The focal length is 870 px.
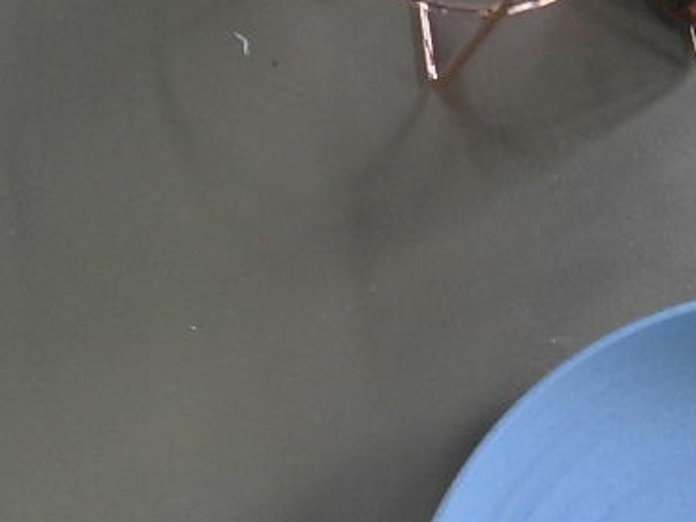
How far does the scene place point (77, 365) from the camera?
24.1cm

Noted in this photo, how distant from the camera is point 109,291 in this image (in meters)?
0.245

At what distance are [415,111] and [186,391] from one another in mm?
107

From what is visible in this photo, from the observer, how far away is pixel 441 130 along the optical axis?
266 mm

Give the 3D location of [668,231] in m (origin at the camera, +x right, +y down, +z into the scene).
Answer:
(0.099, -0.009, 0.273)

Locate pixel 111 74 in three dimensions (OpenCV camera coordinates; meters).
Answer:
(-0.070, -0.055, 0.253)

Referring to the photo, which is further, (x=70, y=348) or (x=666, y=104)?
(x=666, y=104)

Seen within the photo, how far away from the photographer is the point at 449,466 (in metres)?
0.253

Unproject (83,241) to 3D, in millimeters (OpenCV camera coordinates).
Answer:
(-75, -6, 245)

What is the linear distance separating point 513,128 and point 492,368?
0.241 feet

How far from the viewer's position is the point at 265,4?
0.263m

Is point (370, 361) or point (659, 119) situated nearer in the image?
point (370, 361)

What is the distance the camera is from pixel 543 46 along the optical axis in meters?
0.275

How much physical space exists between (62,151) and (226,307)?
0.214ft

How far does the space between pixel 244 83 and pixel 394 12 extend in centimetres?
5.3

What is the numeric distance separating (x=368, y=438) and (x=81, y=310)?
8.8cm

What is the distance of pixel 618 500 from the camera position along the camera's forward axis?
10.06 inches

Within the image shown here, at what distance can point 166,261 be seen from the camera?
0.814 ft

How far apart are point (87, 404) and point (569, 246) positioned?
0.147 metres

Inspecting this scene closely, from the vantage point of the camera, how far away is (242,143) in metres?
0.256

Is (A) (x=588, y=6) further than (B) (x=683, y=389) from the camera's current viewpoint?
Yes
